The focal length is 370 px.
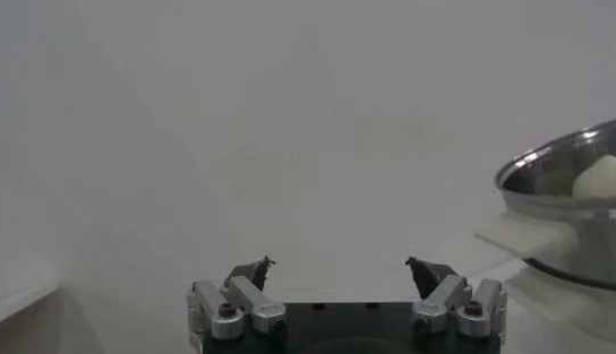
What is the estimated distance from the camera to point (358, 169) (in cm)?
64.4

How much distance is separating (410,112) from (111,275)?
0.59 meters

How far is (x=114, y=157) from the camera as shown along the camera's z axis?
2.042 ft

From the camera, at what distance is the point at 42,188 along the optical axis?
623 millimetres

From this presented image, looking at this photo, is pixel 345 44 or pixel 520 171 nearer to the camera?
pixel 520 171

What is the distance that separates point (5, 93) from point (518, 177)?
75.7 centimetres

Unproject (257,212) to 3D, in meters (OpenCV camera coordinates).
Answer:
(-0.086, 0.060, 0.645)

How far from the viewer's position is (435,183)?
0.65m

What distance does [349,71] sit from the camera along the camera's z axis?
0.62m

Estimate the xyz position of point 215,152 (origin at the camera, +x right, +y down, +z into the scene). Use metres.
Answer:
(-0.154, -0.041, 0.629)

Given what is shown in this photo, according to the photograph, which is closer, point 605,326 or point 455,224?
point 605,326

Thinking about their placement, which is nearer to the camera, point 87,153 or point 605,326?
point 605,326

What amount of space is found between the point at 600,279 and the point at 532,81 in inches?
18.78

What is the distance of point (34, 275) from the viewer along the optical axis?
25.18 inches

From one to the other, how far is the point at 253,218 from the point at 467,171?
1.270 feet

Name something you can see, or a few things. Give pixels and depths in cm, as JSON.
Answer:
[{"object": "steamer", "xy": [601, 213], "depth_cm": 25.2}]

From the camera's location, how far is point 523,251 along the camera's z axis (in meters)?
0.29

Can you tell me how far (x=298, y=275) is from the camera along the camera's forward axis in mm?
662
